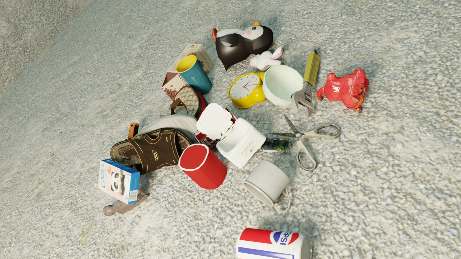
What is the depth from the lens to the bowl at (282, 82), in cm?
88.9
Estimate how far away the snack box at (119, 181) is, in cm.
92.4
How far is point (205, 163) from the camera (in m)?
0.81
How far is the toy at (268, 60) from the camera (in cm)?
103.3
